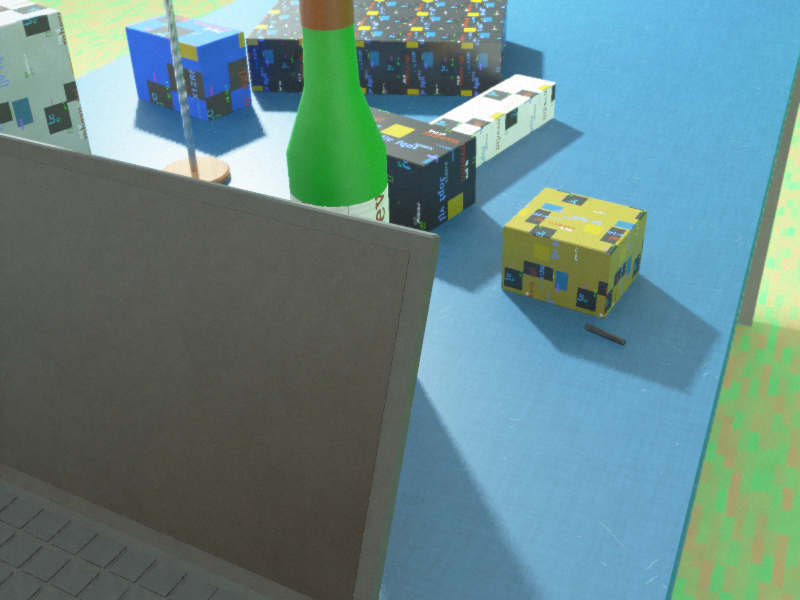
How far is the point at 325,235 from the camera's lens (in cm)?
40.0

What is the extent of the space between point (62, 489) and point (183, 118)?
0.419m

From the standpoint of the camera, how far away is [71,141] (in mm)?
642

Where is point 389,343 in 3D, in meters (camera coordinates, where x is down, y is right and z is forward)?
(0.018, -0.004, 0.393)

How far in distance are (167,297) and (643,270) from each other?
38.9cm

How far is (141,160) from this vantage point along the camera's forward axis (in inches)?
35.10

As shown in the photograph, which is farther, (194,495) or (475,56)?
(475,56)

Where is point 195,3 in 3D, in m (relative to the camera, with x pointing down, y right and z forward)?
(-1.133, -0.781, 3.586)

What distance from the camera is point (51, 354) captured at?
0.482m

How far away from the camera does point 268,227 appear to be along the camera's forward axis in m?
0.413

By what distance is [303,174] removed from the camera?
0.543m

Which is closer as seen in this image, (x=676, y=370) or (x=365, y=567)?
(x=365, y=567)

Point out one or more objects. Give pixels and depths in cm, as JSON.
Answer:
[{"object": "box", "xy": [202, 66], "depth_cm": 93.8}]

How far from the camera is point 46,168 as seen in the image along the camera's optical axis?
1.533 feet

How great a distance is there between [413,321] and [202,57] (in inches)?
24.96

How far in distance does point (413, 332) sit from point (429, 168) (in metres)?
0.359

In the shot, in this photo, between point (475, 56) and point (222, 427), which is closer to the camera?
point (222, 427)

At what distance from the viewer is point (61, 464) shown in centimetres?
48.9
